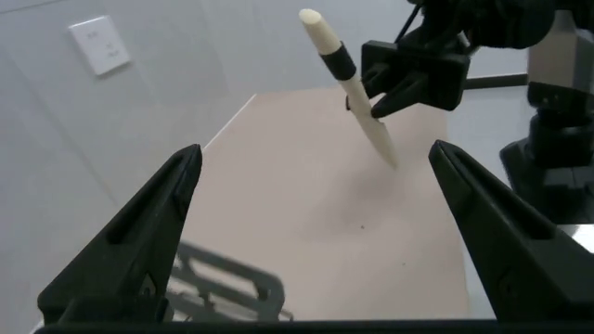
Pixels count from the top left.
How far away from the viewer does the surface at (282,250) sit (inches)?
18.7
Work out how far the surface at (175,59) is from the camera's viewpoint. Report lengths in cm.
77.6
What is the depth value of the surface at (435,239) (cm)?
42.5
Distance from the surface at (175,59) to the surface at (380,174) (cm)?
58.8
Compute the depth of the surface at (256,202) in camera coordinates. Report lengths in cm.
60.1
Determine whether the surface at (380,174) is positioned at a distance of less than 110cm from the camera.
yep
